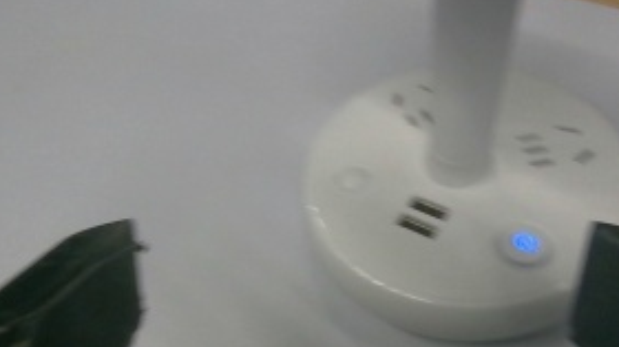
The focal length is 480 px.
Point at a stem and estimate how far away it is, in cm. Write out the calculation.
Pixel: (480, 51)
Opposite edges: (432, 58), (507, 67)
Size in the image = √((507 - 432)² + (67 - 58)²) = 76 px
Physical size ≈ 2.1 cm
Depth = focal length × physical size / size in the image = 480 × 2.1 / 76 = 13.3 cm
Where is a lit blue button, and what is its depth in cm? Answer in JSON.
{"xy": [522, 244], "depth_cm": 15.1}
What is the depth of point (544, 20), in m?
0.26
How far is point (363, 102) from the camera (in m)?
0.20
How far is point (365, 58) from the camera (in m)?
0.27
